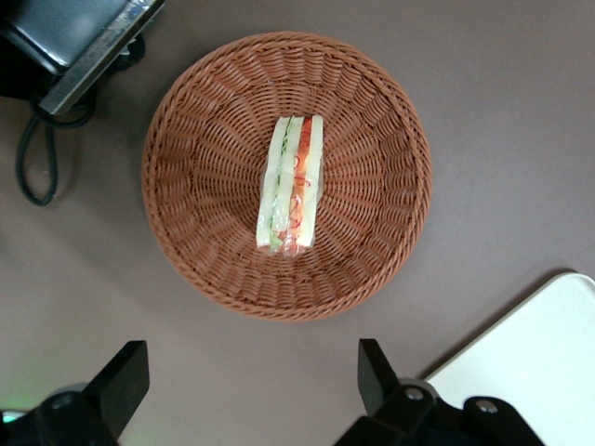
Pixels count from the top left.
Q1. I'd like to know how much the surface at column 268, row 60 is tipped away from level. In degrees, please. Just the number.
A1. 55

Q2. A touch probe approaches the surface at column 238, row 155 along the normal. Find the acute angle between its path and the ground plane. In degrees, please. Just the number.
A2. 86

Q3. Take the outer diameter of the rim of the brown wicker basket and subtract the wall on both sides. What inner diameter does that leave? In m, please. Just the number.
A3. 0.274

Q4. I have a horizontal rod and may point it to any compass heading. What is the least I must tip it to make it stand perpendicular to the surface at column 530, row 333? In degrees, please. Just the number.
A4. 90

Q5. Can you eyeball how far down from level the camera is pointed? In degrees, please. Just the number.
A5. 77

